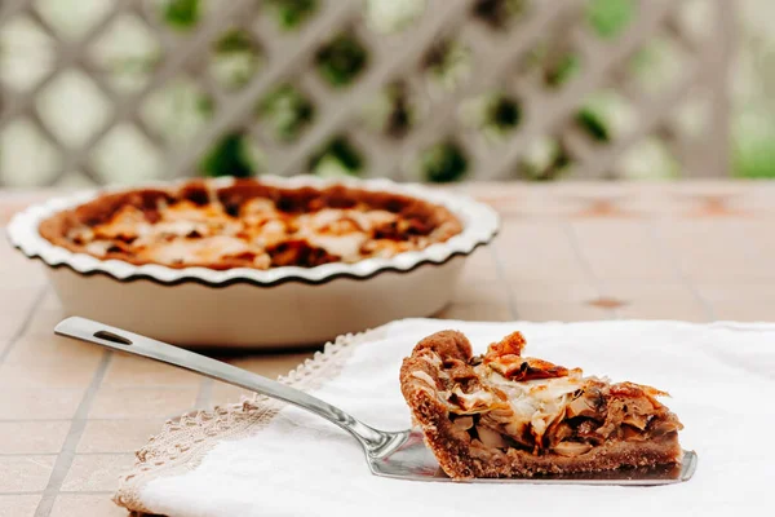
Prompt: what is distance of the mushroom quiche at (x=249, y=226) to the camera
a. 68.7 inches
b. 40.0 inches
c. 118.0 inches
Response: b

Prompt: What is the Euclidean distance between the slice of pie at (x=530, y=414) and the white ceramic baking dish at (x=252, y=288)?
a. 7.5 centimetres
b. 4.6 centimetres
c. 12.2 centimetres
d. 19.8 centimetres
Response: d

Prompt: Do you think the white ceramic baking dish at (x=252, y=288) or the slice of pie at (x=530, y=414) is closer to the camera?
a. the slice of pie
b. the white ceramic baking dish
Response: a

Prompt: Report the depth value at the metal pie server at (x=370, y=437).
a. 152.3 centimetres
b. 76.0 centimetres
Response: b

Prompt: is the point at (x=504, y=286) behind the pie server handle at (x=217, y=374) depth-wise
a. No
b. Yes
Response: b

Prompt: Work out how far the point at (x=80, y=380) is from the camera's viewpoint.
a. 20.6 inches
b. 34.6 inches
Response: b

